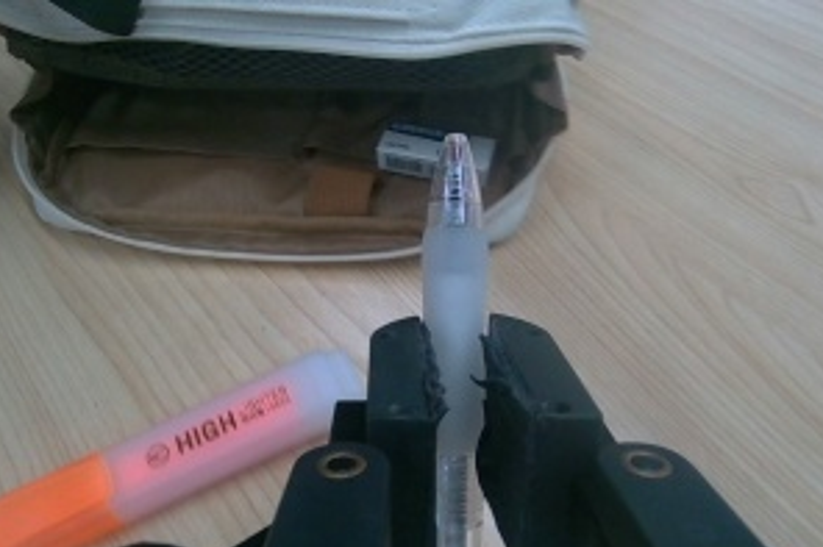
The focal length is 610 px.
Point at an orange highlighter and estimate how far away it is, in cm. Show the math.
Position in the image: (162, 465)
Edges: (149, 434), (180, 499)
Span in pixels = √((180 - 149)² + (499 - 434)²) = 72 px
Real span ≈ 2.2 cm
Distance from the camera = focal length × real span / span in pixels = 610 × 2.2 / 72 = 18.6 cm
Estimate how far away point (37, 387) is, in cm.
20.9
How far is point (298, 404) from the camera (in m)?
0.18
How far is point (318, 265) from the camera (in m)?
0.23
